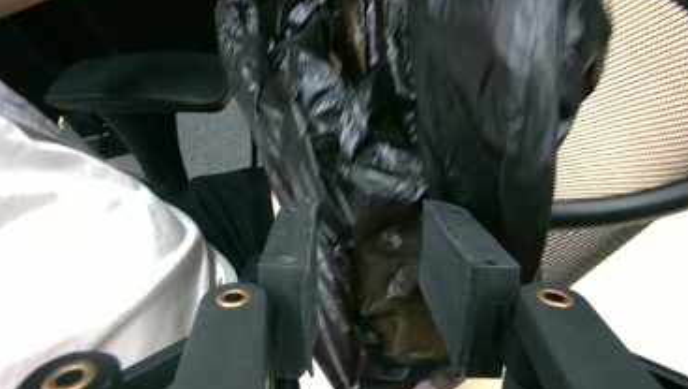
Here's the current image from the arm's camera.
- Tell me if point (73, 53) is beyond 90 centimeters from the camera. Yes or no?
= yes
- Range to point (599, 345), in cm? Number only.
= 6.1
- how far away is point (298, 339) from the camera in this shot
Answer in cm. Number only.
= 7.8
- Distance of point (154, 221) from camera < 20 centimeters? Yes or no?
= no
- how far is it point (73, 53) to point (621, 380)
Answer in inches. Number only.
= 65.8
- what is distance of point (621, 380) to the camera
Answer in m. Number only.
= 0.055
